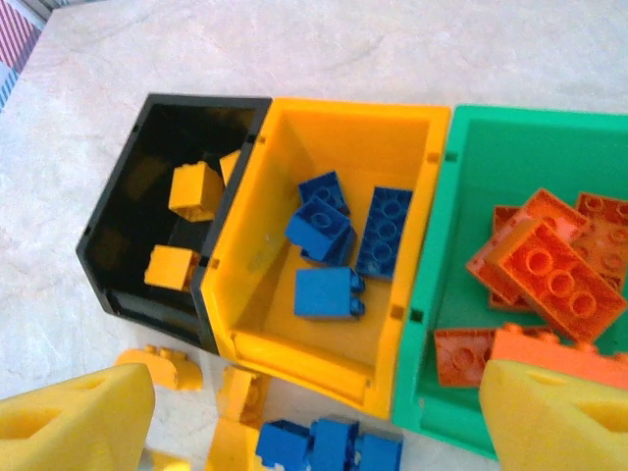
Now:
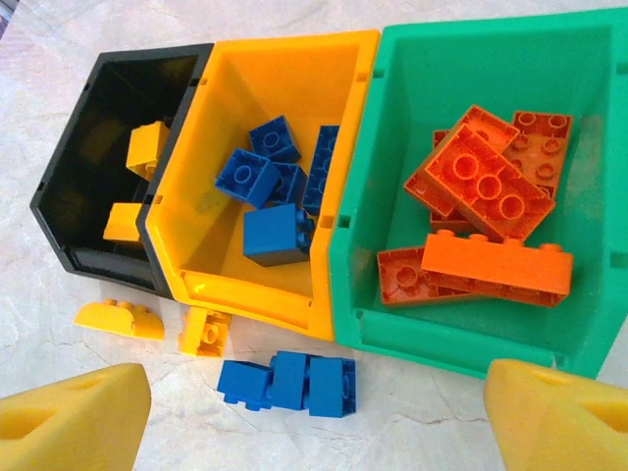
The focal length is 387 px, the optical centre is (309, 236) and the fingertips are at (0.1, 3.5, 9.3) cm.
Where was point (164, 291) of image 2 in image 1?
[209, 347]
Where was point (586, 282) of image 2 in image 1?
out of view
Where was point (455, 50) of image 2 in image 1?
[530, 137]
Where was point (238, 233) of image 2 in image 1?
[288, 287]
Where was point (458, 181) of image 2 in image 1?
[530, 275]
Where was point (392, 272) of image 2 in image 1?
[448, 351]
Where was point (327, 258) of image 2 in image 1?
[396, 350]
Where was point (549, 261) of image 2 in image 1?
[625, 374]
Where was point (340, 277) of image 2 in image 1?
[408, 370]
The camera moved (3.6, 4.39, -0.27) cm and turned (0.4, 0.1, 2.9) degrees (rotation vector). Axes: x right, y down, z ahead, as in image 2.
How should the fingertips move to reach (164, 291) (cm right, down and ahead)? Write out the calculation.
Same point in image 1: (209, 347)
Lens distortion: small
Corrected for the turn = (209, 347) rotated by (-0.4, -0.1, -2.9) degrees = (214, 355)
Parallax in y = 355 − 291 = 64 px
Pixels from centre = 355 − 236 = 119 px
Depth = (focal length × move down − pixels from centre × move ahead) ÷ parallax = (387 × 4.39 − 119 × (-0.27)) ÷ 64 = (1698.93 − (-32.13)) ÷ 64 = 1731.06 ÷ 64 = 27.0 cm
Right of the camera = (x − centre x) × depth ÷ focal length = (164 − 309) × 27.0 ÷ 387 = -10.1 cm
Down from the camera = (y − centre y) × depth ÷ focal length = (291 − 236) × 27.0 ÷ 387 = 3.8 cm
From the fingertips = (right, down, depth) − fingertips = (-10.1, 3.8, 27.0) − (0.1, 3.5, 9.3) = (-10.2, 0.3, 17.7) cm
Would the fingertips close on that exact spot? no
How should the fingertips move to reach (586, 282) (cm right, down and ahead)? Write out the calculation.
Same point in image 1: out of view, so can't triangulate
Estimated depth ≈ 16.4 cm
Right of the camera ≈ 11.9 cm
Down from the camera ≈ 1.9 cm
From the fingertips = (right, down, depth) − fingertips = (11.9, 1.9, 16.4) − (0.1, 3.5, 9.3) = (11.8, -1.6, 7.1) cm
Would the fingertips close on that exact spot? no
